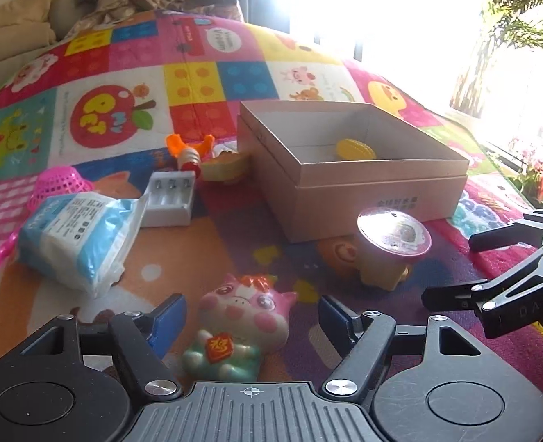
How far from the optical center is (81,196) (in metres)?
0.204

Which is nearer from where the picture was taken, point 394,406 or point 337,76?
point 394,406

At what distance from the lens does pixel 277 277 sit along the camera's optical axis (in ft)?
0.690

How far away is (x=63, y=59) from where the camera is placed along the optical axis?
1.430 feet

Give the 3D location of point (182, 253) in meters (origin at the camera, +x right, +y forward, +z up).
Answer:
(-0.068, 0.229, -0.025)

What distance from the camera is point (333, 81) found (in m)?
0.589

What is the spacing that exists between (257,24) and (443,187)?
91.3 centimetres

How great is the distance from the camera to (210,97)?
1.596 ft

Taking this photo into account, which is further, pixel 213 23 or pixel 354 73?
pixel 354 73

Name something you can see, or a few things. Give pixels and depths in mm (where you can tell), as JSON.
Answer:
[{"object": "orange-handled toy", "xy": [187, 152], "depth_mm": 329}, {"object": "pink mesh basket", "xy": [59, 184]}, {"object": "small yellow toy", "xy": [226, 166], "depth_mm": 299}, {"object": "white battery holder", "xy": [171, 199], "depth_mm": 272}, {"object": "blue-white tissue pack", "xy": [75, 237], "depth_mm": 172}, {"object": "pink-lidded yellow cup", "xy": [391, 248], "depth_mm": 180}]

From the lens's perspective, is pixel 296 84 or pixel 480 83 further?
pixel 480 83

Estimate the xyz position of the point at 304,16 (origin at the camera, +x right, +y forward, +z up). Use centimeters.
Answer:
(42.6, 298.3, 237.5)

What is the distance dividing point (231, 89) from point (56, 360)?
1.712 feet

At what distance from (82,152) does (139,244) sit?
0.819 feet

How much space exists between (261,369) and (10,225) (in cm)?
29.3

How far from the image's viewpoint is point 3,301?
0.532ft

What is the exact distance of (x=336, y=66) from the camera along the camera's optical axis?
61.4 cm

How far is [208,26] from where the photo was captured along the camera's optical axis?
0.549m
